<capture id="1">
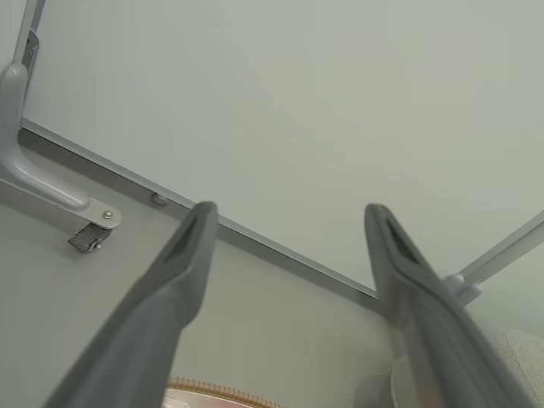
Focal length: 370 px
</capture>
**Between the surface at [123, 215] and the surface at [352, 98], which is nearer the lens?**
In the depth comparison of the surface at [352, 98] and the surface at [123, 215], the closer one is the surface at [352, 98].

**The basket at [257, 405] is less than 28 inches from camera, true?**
yep

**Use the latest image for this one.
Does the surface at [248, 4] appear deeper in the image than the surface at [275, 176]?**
nope

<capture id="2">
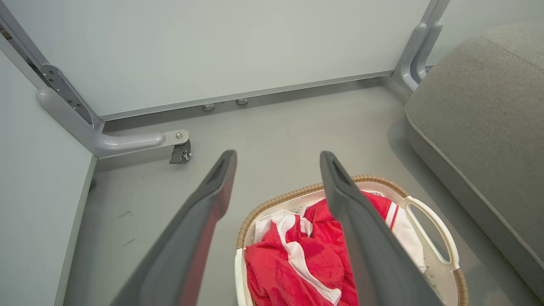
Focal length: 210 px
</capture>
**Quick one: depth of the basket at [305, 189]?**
Relative to the camera, the basket at [305, 189] sits at a depth of 13.5 inches.

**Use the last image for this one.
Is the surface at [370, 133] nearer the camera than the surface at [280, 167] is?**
nope

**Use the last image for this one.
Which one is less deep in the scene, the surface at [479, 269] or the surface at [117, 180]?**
Looking at the surface at [479, 269] and the surface at [117, 180], what sits nearer the lens is the surface at [479, 269].

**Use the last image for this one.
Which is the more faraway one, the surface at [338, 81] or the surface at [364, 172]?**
Of the surface at [338, 81] and the surface at [364, 172], the one with the larger depth is the surface at [338, 81].

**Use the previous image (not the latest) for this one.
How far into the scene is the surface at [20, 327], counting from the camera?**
Measured from the camera, the surface at [20, 327] is 19.4 inches away.

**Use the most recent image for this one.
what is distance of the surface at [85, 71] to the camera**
The camera sees the surface at [85, 71] at a depth of 17.2 inches.

